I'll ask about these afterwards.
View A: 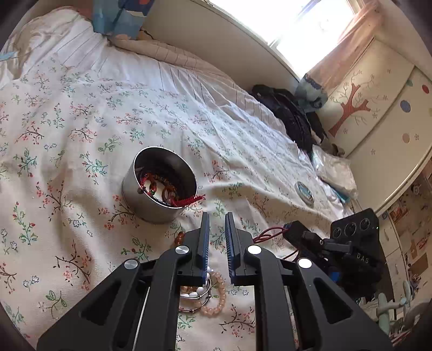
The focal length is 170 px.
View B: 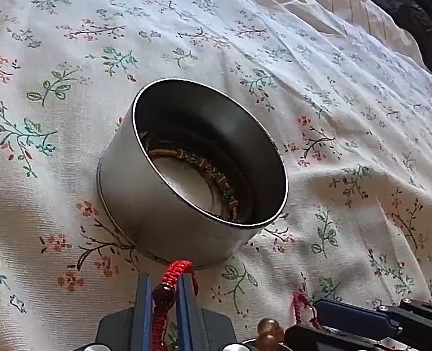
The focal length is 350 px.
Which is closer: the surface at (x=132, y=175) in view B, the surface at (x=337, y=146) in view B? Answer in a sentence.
The surface at (x=132, y=175) in view B and the surface at (x=337, y=146) in view B differ in depth, and the closer of them is the surface at (x=132, y=175) in view B.
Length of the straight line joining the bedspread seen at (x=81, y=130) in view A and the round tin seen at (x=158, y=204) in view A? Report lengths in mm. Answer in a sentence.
The distance separating the bedspread seen at (x=81, y=130) in view A and the round tin seen at (x=158, y=204) in view A is roughly 187 millimetres.
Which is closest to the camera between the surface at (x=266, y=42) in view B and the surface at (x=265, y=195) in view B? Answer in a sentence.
In the depth comparison of the surface at (x=266, y=42) in view B and the surface at (x=265, y=195) in view B, the closer one is the surface at (x=265, y=195) in view B.
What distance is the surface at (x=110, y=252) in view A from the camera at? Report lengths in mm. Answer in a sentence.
The camera is separated from the surface at (x=110, y=252) in view A by 138 millimetres.
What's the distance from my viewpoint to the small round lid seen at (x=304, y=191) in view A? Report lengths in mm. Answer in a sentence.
The distance from the camera to the small round lid seen at (x=304, y=191) in view A is 531 millimetres.
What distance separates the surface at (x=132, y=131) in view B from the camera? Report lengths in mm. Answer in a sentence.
In camera coordinates, the surface at (x=132, y=131) in view B has a depth of 155 millimetres.
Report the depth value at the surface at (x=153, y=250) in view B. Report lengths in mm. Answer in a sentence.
The surface at (x=153, y=250) in view B appears at a camera distance of 173 millimetres.
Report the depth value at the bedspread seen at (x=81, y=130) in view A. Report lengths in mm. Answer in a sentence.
The distance between the lens and the bedspread seen at (x=81, y=130) in view A is 197 millimetres.
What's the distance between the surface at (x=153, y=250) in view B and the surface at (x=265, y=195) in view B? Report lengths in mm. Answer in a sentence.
The Euclidean distance from the surface at (x=153, y=250) in view B to the surface at (x=265, y=195) in view B measures 75 millimetres.
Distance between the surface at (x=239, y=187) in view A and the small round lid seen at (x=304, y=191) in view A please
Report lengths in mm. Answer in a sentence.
Measured in 3D, the distance from the surface at (x=239, y=187) in view A to the small round lid seen at (x=304, y=191) in view A is 346 millimetres.
